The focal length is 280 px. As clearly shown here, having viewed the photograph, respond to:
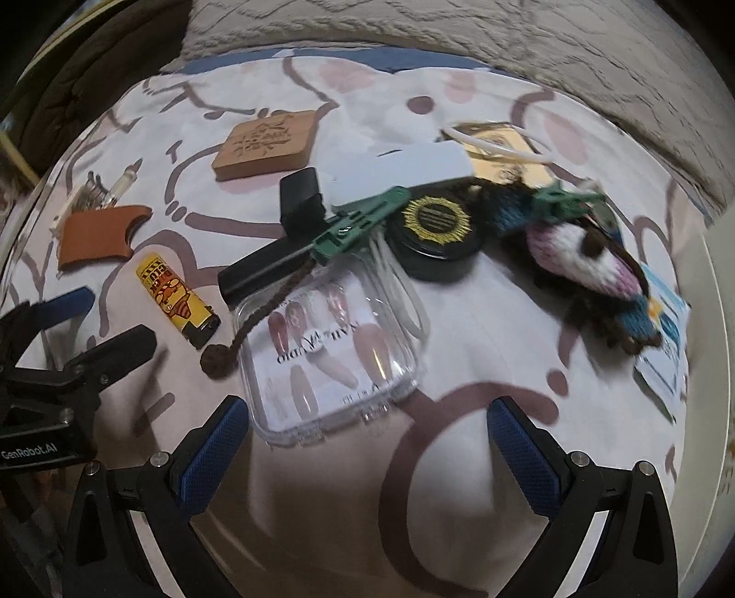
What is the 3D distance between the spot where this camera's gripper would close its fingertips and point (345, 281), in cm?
5.5

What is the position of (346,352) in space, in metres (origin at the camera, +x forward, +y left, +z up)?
(0.122, 0.010, -0.015)

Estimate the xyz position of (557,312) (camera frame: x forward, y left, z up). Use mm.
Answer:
(122, -96, 3)

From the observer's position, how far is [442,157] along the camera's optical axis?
0.455 ft

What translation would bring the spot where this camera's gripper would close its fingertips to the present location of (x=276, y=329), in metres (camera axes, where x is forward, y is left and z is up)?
(0.000, 0.046, 0.031)

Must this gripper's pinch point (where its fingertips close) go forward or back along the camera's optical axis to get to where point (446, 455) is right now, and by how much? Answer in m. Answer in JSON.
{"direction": "back", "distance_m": 0.026}

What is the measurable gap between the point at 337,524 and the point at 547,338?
126 millimetres

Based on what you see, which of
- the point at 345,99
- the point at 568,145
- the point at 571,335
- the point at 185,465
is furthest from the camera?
the point at 345,99

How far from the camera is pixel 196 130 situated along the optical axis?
0.19 meters

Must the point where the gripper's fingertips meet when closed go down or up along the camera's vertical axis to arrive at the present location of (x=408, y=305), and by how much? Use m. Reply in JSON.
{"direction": "up", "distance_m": 0.042}

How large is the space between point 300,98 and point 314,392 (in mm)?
256

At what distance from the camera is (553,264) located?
0.10 meters

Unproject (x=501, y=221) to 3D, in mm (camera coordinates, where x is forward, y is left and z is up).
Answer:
(120, -63, 46)

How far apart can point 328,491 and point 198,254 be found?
0.483 feet

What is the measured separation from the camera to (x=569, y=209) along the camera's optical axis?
0.09 metres

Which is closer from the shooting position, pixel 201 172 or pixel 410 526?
pixel 410 526

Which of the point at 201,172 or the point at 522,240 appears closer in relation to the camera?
the point at 522,240

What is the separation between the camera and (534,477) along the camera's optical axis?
0.07 meters

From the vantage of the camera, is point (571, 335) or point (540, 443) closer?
point (540, 443)

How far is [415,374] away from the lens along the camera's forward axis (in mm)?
117

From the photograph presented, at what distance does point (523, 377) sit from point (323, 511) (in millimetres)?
104

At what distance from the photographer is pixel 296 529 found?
0.09 metres

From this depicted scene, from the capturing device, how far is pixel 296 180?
0.14 metres

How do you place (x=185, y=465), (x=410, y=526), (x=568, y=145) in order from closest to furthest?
1. (x=185, y=465)
2. (x=410, y=526)
3. (x=568, y=145)

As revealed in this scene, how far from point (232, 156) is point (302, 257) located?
0.375 ft

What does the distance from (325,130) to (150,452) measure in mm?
247

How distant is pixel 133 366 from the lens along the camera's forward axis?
94 mm
